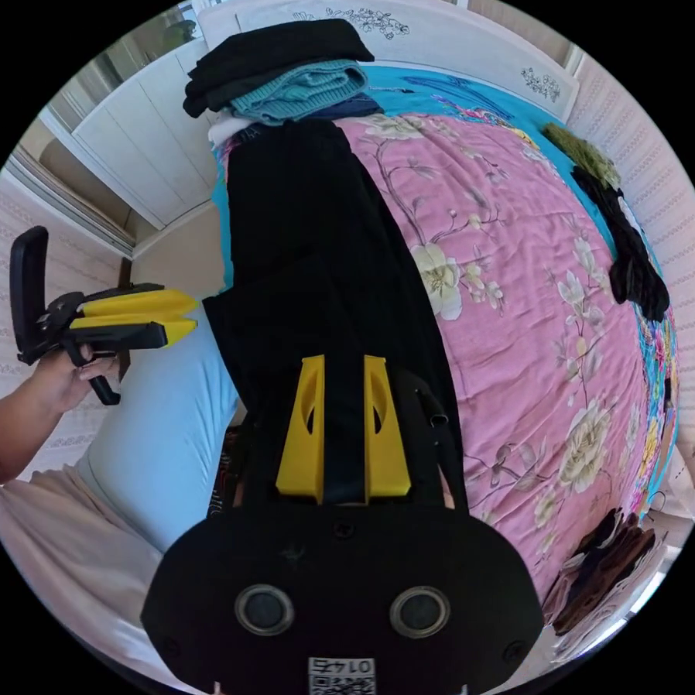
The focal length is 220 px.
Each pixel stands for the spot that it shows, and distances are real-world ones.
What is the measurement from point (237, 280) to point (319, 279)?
0.100 meters

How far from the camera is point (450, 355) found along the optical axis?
23.0 cm

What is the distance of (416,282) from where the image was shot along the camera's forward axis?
232 mm

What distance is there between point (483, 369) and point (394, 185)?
0.914 feet

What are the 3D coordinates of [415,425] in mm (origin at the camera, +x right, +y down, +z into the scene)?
(26, 29, 76)

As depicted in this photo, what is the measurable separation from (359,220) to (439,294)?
0.127 m

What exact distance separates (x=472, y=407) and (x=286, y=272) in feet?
0.852

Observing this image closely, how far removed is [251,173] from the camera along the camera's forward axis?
23.6 cm

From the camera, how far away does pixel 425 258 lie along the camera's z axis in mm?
244

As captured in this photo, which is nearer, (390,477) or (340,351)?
(390,477)

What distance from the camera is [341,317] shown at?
8.54 inches

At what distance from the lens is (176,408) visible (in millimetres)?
217

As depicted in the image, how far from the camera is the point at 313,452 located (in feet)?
0.220

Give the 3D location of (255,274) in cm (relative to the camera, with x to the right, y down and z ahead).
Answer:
(-10.3, -8.3, 22.5)

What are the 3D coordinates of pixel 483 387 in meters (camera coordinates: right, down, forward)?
(0.162, 0.046, 0.226)

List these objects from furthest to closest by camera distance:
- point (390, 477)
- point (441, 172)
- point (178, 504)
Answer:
point (441, 172)
point (178, 504)
point (390, 477)

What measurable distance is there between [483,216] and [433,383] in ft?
0.870

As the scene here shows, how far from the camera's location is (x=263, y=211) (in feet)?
0.755

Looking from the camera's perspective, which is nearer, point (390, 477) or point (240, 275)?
point (390, 477)

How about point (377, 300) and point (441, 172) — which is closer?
point (377, 300)

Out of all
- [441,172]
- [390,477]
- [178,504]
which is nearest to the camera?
[390,477]

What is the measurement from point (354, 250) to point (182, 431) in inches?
12.04

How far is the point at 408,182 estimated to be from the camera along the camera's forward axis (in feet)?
0.863
